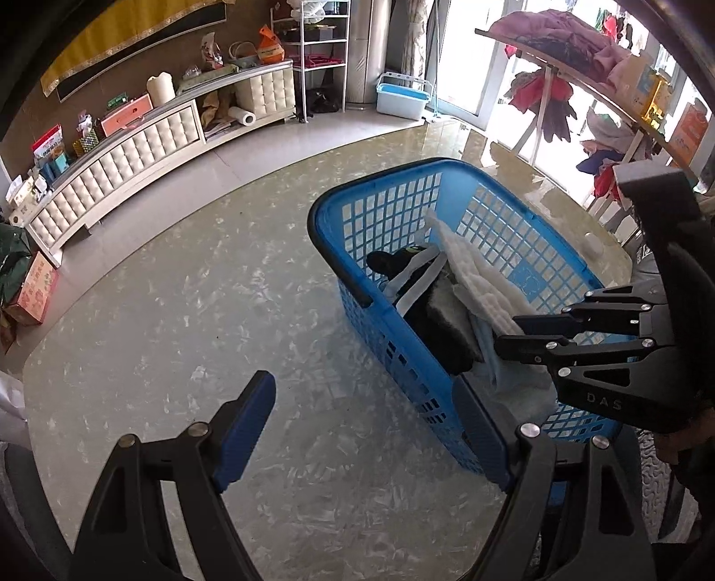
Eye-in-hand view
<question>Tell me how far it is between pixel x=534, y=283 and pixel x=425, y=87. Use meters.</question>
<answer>1.899 meters</answer>
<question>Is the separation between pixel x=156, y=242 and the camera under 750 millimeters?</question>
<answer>yes</answer>
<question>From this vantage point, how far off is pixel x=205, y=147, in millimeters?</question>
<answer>1137 millimeters</answer>
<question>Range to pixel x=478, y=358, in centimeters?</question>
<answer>19.4 centimeters</answer>
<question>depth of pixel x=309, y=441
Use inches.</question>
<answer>8.7 inches</answer>
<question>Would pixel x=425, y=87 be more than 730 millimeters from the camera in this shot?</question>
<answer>yes</answer>
